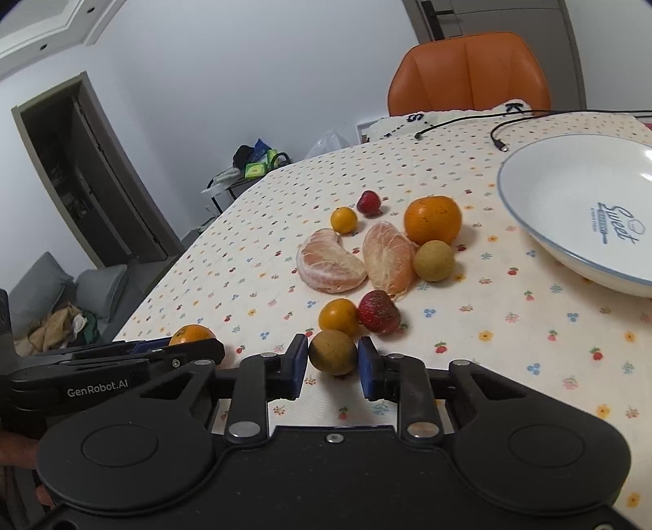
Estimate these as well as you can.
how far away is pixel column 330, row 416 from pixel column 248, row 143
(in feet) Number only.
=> 6.9
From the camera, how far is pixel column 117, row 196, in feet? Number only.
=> 7.6
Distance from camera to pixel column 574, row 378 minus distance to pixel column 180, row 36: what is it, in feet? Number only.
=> -4.4
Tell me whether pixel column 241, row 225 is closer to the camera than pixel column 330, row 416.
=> no
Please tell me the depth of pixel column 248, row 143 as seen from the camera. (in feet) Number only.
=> 6.3
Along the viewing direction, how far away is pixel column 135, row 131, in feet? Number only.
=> 6.8
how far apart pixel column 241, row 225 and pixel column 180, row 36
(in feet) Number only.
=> 6.8
